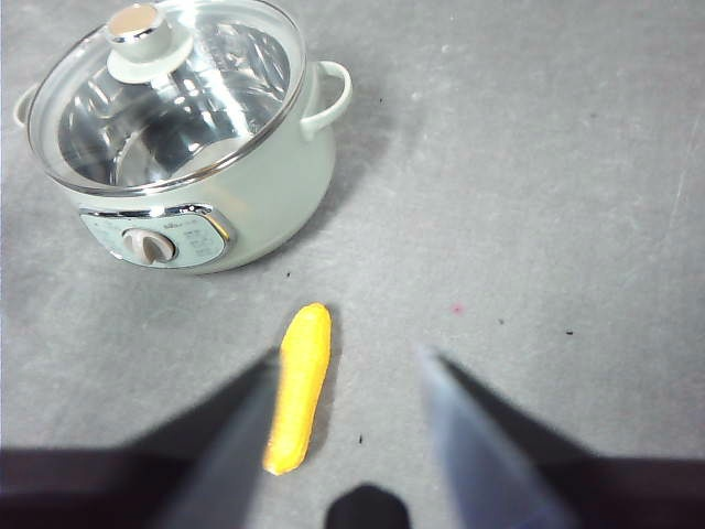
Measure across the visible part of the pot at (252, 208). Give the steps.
Actual span ≈ 23.9 cm
Opposite edges: (91, 231), (299, 27)
Span in the image = sqrt((299 - 91)^2 + (231 - 27)^2) = 291 px
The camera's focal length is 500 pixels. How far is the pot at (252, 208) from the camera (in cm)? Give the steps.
Distance = focal length * actual span / span in the image = 500 * 23.9 / 291 = 41.1 cm
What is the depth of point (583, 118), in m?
0.510
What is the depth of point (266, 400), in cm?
11.7
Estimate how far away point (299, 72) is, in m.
0.403
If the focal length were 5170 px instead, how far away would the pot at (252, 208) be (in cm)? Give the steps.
Distance = focal length * actual span / span in the image = 5170 * 23.9 / 291 = 424.6 cm
